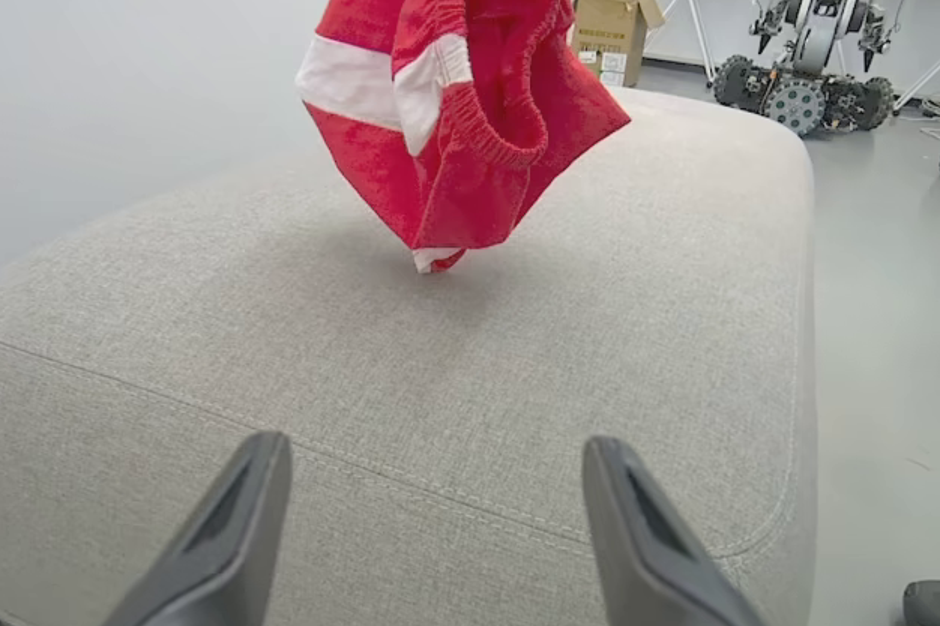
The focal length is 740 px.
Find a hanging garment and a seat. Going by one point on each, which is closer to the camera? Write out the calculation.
Hanging garment: pixel (460, 66), depth ≈ 31.9 cm
Seat: pixel (428, 398), depth ≈ 37.0 cm
Compare the depths: 31.9 < 37.0
Closer to the camera: hanging garment
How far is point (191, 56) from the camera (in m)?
0.946
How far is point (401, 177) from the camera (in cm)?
38.6
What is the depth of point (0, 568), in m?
0.478
